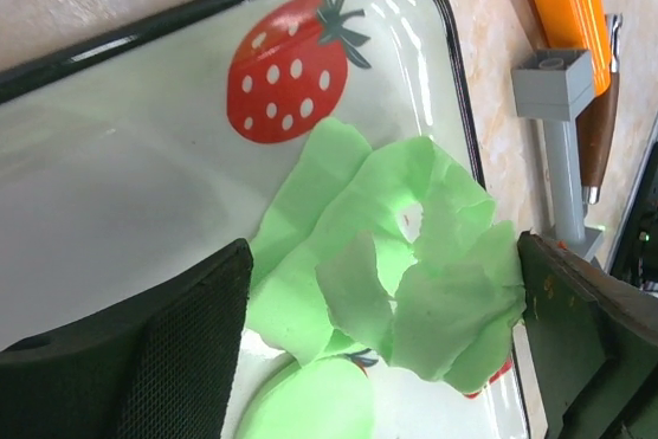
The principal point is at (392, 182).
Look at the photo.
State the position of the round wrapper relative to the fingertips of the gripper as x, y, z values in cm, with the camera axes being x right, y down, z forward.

(-3.3, 7.4, 4.5)

